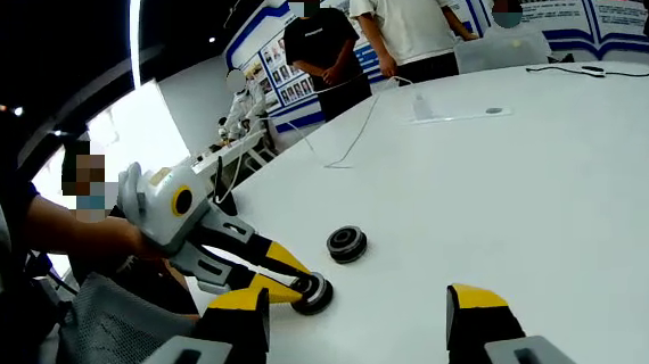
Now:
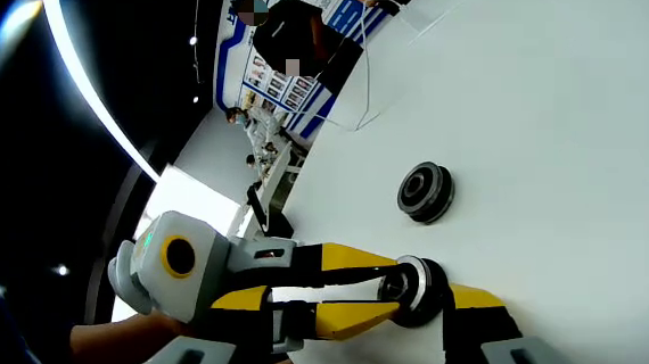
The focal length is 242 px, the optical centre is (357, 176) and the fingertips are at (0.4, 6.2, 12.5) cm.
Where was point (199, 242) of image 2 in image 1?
[196, 198]
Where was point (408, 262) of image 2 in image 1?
[316, 276]
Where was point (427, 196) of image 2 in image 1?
[346, 247]
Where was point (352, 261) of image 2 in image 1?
[285, 259]
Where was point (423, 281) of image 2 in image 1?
[319, 290]
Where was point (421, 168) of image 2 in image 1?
[351, 229]
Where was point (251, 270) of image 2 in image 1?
[217, 231]
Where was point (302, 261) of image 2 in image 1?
[254, 244]
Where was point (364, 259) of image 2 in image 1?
[293, 262]
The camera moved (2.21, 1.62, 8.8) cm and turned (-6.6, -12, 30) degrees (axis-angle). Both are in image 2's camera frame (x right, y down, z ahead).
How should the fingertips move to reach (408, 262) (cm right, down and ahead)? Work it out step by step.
Match in image 1: (316, 276)
Lens distortion: too large to triangulate
Depth by eye ≈ 13.4 cm
Right of the camera ≈ 3.0 cm
Down from the camera ≈ 5.1 cm
From the fingertips = (right, down, depth) - fingertips = (3.0, 5.1, 13.4) - (0.4, 6.2, 12.5) = (2.6, -1.1, 0.9) cm
Between the fingers? maybe
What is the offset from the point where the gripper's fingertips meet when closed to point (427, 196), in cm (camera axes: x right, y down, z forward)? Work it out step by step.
Match in image 1: (346, 247)
Lens distortion: small
Corrected for the turn = (346, 247) rotated by (6.6, 12, -30) degrees = (425, 203)
Shift in y = 203 - 196 = 7 px, too small to triangulate
Depth by eye ≈ 15.3 cm
Right of the camera ≈ 4.6 cm
Down from the camera ≈ 1.3 cm
From the fingertips = (right, down, depth) - fingertips = (4.6, 1.3, 15.3) - (0.4, 6.2, 12.5) = (4.2, -4.9, 2.8) cm
Between the fingers? no
